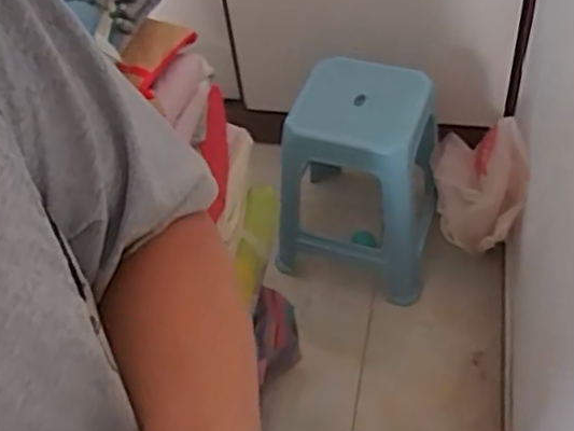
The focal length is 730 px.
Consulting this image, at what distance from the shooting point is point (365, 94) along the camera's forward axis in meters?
1.63

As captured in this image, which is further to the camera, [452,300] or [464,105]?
[464,105]

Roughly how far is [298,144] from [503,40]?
0.62m

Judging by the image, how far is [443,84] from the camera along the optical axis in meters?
1.95

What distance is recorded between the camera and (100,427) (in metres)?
0.33

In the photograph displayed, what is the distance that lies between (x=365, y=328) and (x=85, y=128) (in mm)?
1519

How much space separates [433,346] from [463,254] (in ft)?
0.75

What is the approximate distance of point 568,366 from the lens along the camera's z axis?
4.793ft

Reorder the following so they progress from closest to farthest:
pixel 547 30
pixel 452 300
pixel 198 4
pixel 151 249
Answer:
1. pixel 151 249
2. pixel 547 30
3. pixel 452 300
4. pixel 198 4

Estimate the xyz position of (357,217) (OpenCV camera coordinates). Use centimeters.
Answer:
(19.2, 0.3, 199.9)

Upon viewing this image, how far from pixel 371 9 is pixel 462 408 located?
1.00 meters

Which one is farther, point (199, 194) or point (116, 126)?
point (199, 194)

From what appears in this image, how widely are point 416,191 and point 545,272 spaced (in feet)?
1.59

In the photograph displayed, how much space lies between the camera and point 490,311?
1.67 meters

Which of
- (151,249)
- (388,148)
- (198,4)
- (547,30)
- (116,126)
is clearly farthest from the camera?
(198,4)

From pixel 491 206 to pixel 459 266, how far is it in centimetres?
18.1

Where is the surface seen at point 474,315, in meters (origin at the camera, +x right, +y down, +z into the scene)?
(0.431, 0.227, 1.691)

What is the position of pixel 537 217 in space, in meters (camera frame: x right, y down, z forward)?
(0.536, 0.003, 1.560)

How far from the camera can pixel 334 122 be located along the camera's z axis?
61.71 inches

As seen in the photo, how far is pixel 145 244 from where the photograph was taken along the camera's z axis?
0.42 m

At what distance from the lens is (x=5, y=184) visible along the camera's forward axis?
27.9cm

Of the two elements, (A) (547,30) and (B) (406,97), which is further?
(B) (406,97)

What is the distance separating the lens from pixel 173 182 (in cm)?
40.0
